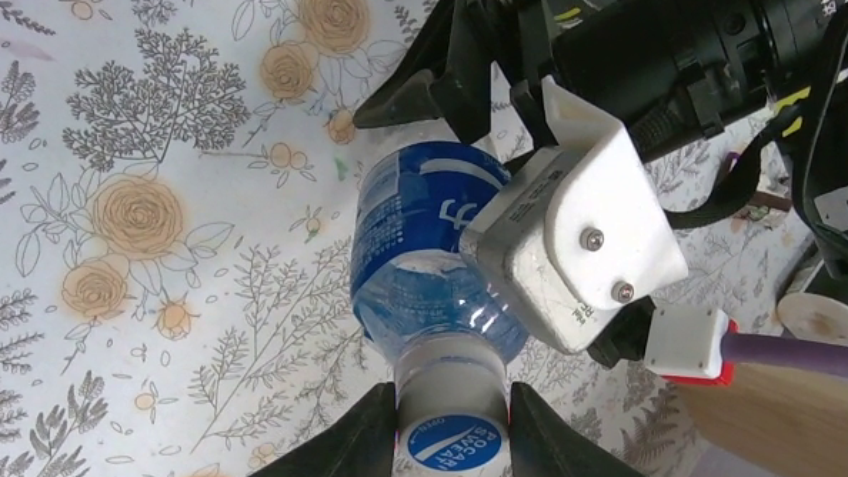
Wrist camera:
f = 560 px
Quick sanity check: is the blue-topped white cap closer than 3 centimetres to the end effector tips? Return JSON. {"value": true}
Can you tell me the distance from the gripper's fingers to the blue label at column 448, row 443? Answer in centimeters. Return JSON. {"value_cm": 1.5}
